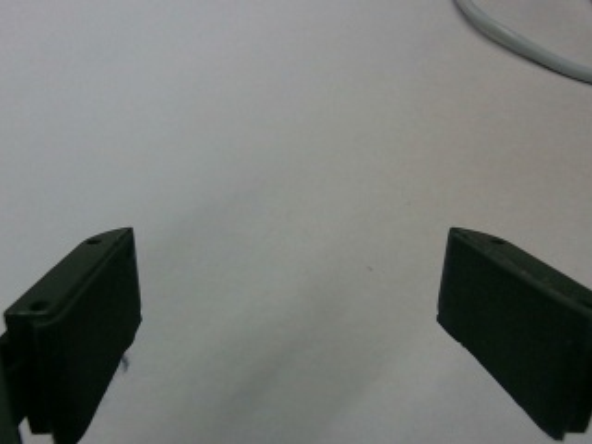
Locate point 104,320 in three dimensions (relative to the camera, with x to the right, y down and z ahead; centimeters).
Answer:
(-3.8, 1.9, 7.6)

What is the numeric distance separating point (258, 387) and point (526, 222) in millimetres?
144

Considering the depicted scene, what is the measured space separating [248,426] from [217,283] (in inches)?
2.32

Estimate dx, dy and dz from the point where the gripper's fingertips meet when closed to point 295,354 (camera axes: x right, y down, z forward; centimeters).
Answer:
(0.0, 4.5, 4.7)

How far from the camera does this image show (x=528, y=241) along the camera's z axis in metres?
0.192

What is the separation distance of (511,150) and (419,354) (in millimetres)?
126

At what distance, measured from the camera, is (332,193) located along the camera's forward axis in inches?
8.02

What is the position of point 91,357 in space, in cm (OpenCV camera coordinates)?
(-3.8, 2.5, 7.1)

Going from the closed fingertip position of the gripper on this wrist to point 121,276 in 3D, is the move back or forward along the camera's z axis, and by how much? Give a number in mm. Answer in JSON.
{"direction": "back", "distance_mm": 30}

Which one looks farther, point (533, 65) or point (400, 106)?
point (533, 65)

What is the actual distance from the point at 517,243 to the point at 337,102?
121mm

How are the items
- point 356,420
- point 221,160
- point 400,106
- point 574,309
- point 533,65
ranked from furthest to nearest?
point 533,65, point 400,106, point 221,160, point 356,420, point 574,309

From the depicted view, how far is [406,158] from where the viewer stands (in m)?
0.218

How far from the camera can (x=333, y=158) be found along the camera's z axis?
21.6 cm

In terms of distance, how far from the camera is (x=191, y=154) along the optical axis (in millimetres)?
216

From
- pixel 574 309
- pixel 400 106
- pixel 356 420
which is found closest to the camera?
pixel 574 309

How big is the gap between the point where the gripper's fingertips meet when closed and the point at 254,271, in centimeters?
7.0

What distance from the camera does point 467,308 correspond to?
95 mm

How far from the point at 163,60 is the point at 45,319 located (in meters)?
0.240

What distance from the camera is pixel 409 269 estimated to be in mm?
183

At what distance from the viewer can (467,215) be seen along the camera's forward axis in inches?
7.82

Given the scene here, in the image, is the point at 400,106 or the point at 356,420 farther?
the point at 400,106

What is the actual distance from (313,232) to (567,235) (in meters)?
0.115

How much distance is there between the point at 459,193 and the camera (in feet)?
0.676

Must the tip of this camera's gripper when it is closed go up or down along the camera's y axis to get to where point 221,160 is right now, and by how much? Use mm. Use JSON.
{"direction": "up", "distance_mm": 41}

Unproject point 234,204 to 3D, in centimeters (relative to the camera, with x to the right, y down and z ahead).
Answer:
(-3.1, -0.9, 19.9)

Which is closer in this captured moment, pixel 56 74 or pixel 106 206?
pixel 106 206
